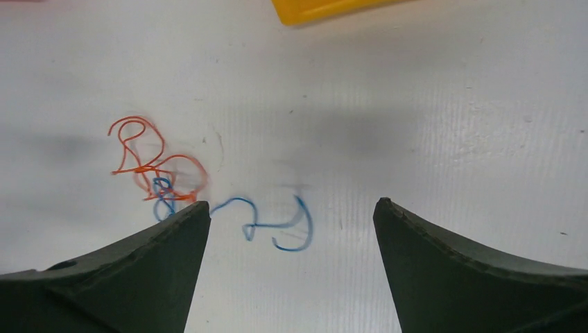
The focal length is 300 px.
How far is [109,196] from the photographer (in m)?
0.317

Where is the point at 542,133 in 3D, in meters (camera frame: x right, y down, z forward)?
(0.170, -0.021, 0.198)

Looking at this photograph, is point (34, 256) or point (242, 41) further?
point (34, 256)

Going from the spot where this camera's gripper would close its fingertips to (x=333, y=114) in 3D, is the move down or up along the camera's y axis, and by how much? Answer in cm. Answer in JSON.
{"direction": "up", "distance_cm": 5.7}

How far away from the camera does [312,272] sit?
0.875 ft

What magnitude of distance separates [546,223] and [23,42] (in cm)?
49.3

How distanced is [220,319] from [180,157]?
0.172m

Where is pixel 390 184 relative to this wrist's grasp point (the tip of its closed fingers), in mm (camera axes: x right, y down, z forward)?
(80, -2, 83)

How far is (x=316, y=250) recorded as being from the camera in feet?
0.857

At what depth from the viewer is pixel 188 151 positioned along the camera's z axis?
279mm

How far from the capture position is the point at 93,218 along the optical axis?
330 mm

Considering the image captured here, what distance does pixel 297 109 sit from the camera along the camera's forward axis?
9.55 inches

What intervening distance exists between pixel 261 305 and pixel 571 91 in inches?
11.65

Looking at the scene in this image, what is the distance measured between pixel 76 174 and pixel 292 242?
24.8 centimetres

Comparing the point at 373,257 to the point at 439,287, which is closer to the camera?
the point at 439,287

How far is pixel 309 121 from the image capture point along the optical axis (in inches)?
9.51

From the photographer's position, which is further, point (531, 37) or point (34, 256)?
point (34, 256)

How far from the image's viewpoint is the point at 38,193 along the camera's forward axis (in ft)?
1.137

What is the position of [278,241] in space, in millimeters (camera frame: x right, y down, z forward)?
(-11, 69, 270)

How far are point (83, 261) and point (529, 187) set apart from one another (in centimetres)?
25.6

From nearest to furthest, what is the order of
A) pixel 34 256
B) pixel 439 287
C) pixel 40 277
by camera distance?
pixel 40 277, pixel 439 287, pixel 34 256

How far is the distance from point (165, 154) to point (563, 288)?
292mm

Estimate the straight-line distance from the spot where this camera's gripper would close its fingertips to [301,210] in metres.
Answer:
0.111

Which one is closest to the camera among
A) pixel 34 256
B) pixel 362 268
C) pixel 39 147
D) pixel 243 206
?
pixel 362 268

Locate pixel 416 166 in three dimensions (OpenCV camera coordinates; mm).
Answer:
(95, 1, 225)

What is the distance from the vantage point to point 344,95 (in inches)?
9.05

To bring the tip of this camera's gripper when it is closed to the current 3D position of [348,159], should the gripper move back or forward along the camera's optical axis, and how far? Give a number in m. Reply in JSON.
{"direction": "forward", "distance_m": 0.089}
